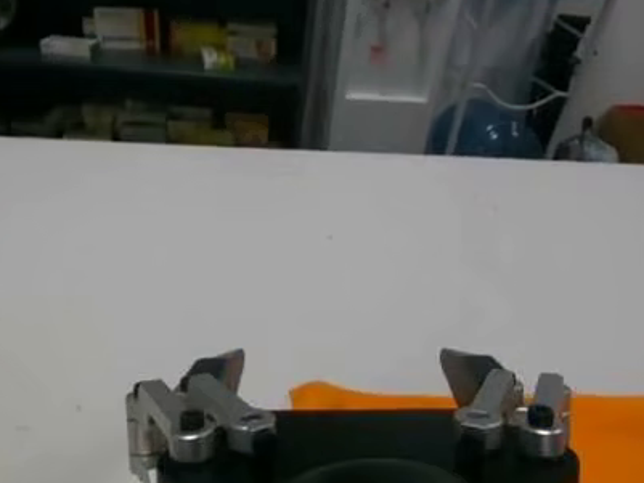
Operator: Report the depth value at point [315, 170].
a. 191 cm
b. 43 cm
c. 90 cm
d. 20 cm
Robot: b
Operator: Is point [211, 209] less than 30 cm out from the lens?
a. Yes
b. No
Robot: b
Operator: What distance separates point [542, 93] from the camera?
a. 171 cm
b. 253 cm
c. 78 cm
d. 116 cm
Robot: a
